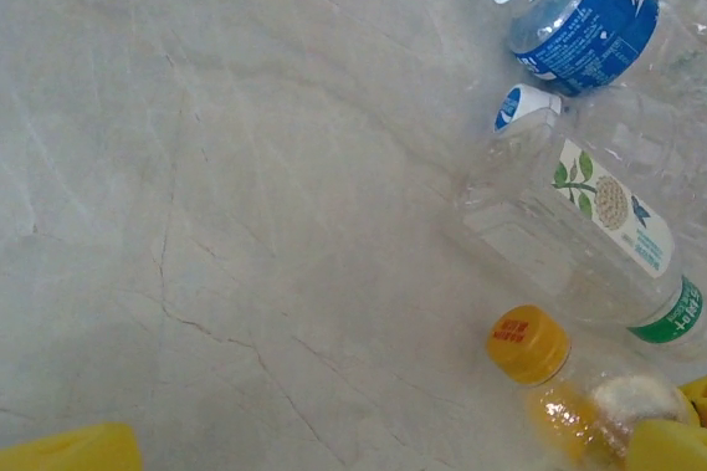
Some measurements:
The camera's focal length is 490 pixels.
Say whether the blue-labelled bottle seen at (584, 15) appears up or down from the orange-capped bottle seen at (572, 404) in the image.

up

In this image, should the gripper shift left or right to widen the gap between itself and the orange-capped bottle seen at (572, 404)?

left

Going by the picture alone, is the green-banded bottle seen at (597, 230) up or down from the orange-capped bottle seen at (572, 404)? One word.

up

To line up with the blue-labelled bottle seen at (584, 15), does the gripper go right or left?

right

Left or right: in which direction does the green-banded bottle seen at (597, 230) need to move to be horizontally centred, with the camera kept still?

left

